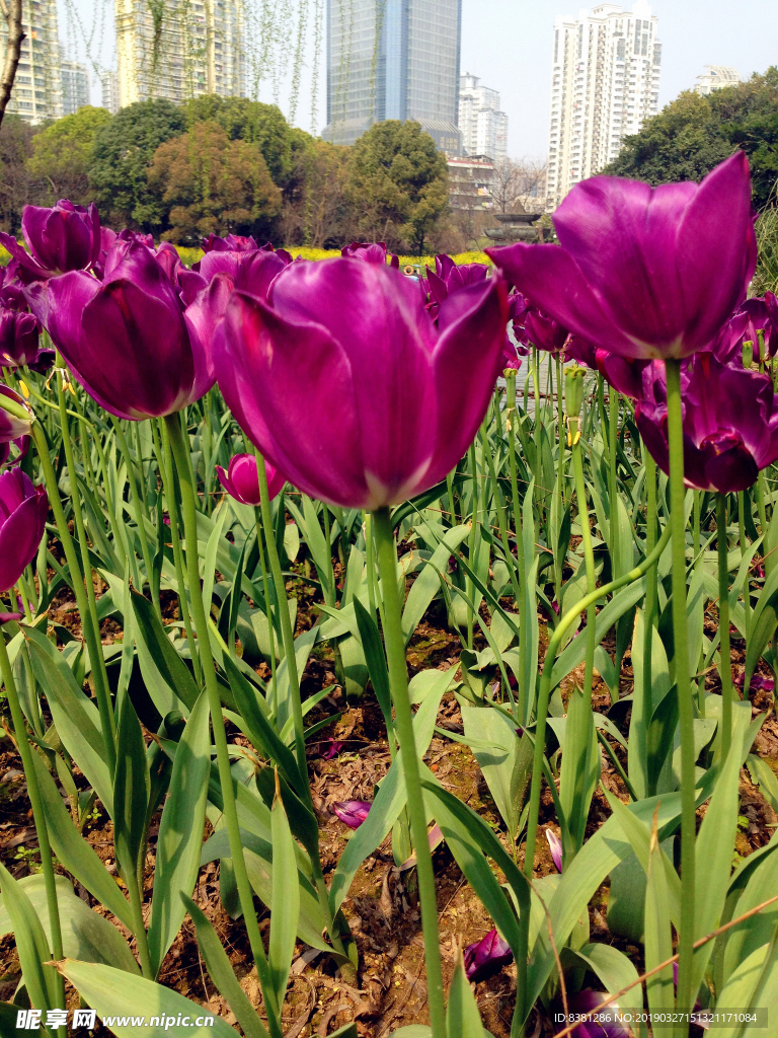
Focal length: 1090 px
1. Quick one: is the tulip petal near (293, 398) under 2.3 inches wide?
yes
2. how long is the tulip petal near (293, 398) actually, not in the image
2.6 inches
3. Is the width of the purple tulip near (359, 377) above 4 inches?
no
